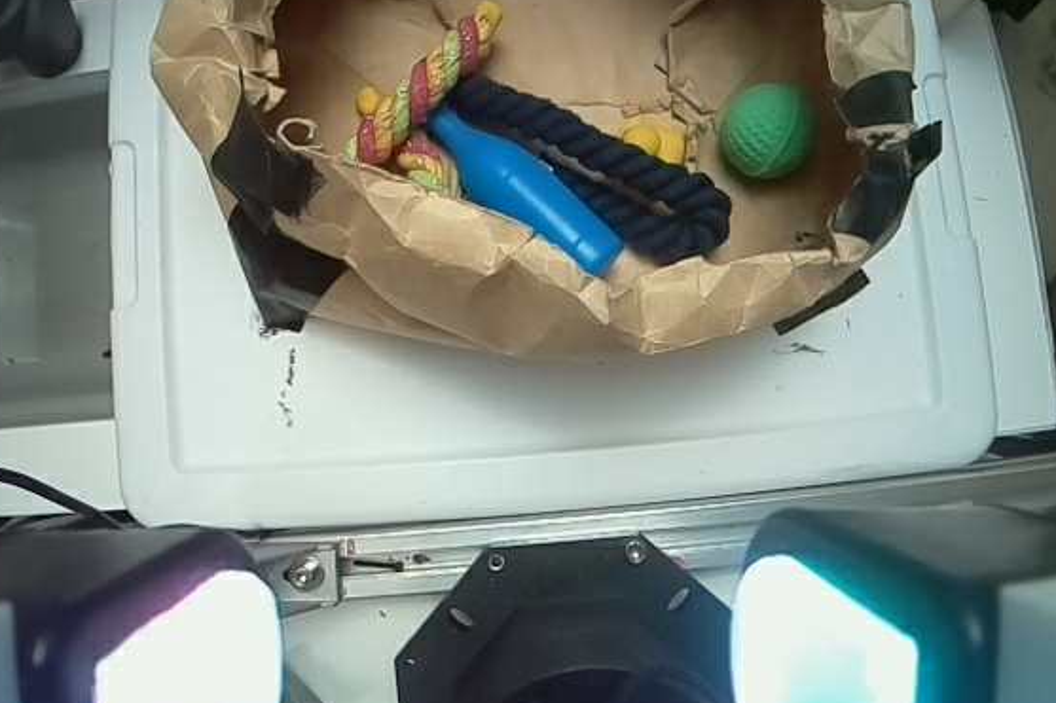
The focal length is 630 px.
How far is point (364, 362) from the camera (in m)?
0.290
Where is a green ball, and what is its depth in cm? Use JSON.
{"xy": [768, 129], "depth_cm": 26.2}
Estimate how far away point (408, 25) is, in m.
0.300
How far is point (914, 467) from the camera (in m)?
0.278
